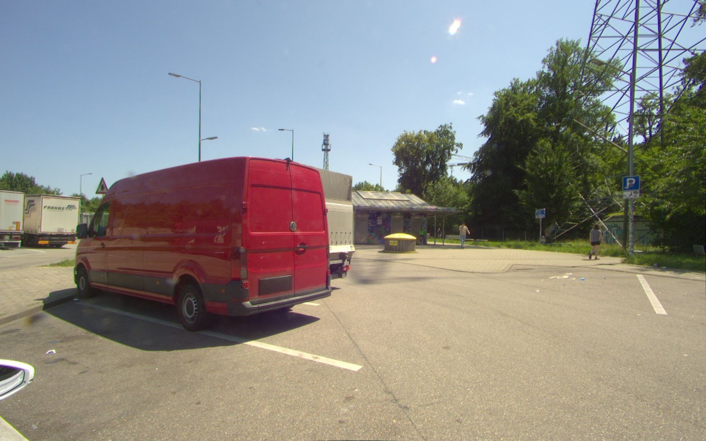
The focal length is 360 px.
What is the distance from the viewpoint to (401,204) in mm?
29517

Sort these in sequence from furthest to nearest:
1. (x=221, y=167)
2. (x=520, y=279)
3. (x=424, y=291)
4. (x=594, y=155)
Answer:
(x=594, y=155) > (x=520, y=279) > (x=424, y=291) > (x=221, y=167)

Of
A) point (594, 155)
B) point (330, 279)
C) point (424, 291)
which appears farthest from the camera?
point (594, 155)

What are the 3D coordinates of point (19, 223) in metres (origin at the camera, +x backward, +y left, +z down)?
(-25.32, 23.40, -0.24)

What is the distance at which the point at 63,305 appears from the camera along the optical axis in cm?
721

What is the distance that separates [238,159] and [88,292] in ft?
18.4

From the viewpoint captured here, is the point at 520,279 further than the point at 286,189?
Yes

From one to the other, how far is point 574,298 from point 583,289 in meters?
1.52

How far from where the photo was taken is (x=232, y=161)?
16.9ft

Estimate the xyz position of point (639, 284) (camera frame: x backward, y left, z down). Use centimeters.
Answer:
(-991, -785, 153)

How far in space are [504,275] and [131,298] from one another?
1086cm

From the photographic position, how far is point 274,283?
206 inches

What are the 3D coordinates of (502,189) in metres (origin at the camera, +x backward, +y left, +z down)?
(-48.57, -19.97, -4.88)

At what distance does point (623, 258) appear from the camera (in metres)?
18.6

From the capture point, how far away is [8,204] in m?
24.8

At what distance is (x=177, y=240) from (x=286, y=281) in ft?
6.11

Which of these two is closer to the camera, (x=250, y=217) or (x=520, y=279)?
(x=250, y=217)

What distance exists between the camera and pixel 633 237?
1378 inches

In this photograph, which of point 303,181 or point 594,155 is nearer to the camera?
point 303,181

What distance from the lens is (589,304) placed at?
7274mm

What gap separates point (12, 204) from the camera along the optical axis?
82.0ft

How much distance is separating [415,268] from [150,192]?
1003cm

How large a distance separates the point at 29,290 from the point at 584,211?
178 ft
